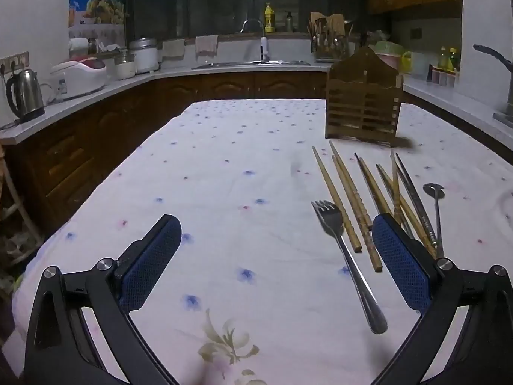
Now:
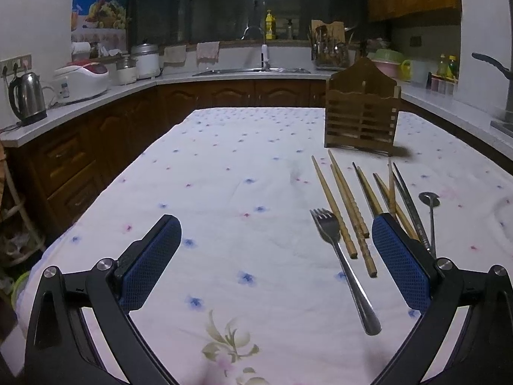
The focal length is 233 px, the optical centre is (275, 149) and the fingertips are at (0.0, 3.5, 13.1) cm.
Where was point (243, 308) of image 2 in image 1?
[242, 307]
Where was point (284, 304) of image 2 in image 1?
[285, 302]
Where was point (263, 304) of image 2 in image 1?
[264, 302]
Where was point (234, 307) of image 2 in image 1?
[232, 306]
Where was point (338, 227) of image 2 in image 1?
[341, 219]
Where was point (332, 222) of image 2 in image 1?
[335, 214]
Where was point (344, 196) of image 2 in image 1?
[347, 188]
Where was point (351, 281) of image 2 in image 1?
[355, 277]
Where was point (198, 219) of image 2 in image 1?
[196, 213]
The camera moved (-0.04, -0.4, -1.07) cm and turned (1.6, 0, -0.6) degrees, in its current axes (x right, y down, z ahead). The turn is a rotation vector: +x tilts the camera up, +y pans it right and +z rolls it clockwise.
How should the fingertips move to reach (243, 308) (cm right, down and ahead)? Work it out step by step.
Match in image 1: (242, 307)
Lens distortion: too large to triangulate
Depth ≈ 15.4 cm
Right of the camera ≈ -2.5 cm
Down from the camera ≈ 12.9 cm
From the fingertips = (right, down, depth) - fingertips = (-2.5, 12.9, 15.4) - (0.0, 3.5, 13.1) = (-2.5, 9.4, 2.3) cm
Between the fingers? no
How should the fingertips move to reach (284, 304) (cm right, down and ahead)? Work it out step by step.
Match in image 1: (285, 302)
Lens distortion: too large to triangulate
Depth ≈ 15.8 cm
Right of the camera ≈ 0.7 cm
Down from the camera ≈ 12.6 cm
From the fingertips = (right, down, depth) - fingertips = (0.7, 12.6, 15.8) - (0.0, 3.5, 13.1) = (0.7, 9.1, 2.7) cm
Between the fingers? no
